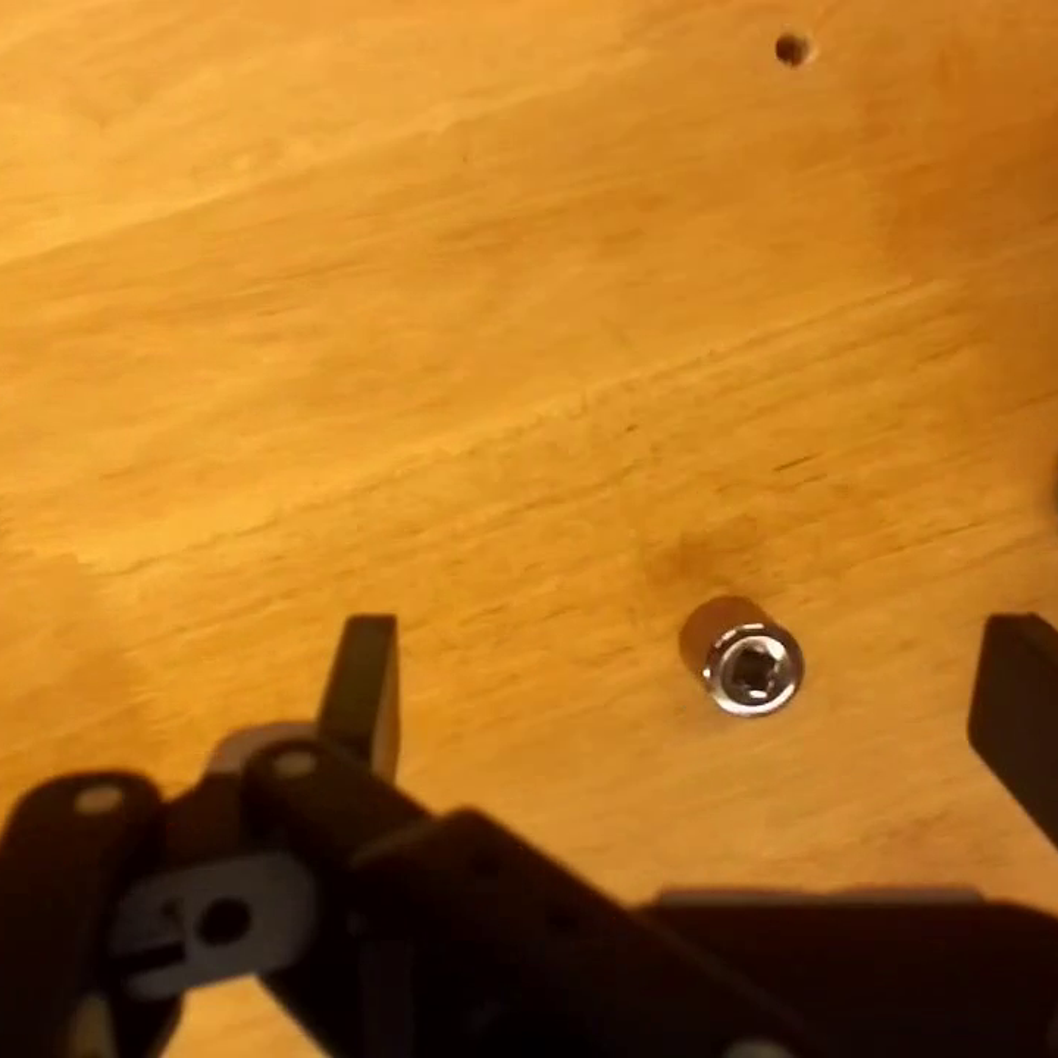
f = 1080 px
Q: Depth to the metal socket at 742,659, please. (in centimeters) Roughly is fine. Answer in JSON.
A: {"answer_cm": 27}
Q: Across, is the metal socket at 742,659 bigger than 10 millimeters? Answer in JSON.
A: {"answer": true}
